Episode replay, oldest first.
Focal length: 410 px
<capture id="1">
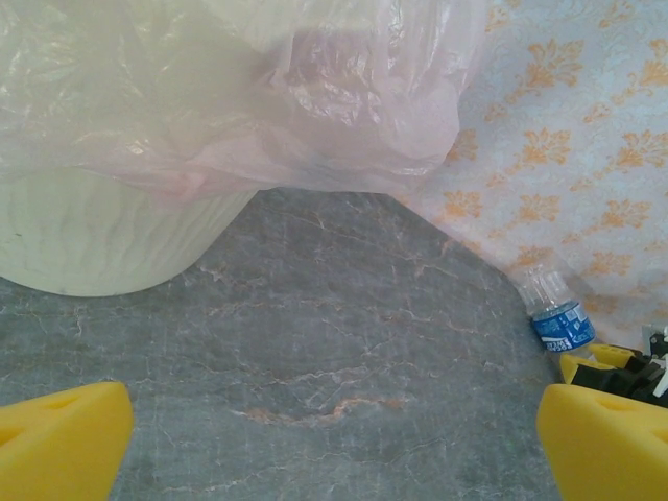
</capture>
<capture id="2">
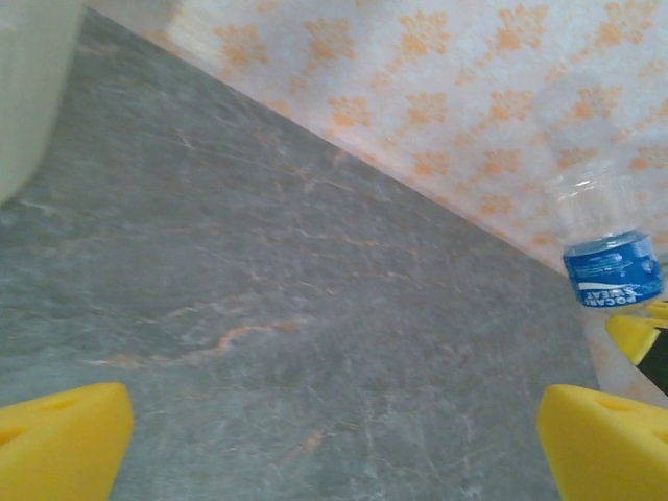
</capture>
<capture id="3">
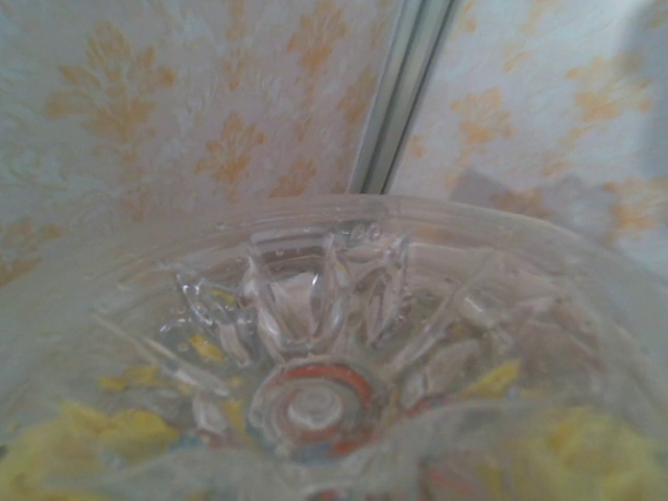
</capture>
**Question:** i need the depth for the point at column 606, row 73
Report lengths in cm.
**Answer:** Around 28.9 centimeters.

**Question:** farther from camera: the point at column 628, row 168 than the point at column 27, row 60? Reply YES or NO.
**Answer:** YES.

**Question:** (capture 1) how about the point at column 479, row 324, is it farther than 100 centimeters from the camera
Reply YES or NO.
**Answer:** NO.

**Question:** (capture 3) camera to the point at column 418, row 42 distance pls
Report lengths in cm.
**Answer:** 33.7 centimeters.

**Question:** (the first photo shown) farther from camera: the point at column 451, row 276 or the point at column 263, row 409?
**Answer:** The point at column 451, row 276 sits farther back.

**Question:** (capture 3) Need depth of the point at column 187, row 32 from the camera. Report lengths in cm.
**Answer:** The depth is 19.2 centimeters.

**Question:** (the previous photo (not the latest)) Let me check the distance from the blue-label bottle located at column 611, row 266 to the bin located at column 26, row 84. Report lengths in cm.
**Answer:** I'd say 47.8 centimeters.

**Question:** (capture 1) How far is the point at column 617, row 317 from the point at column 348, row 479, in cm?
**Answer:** Approximately 52.3 centimeters.

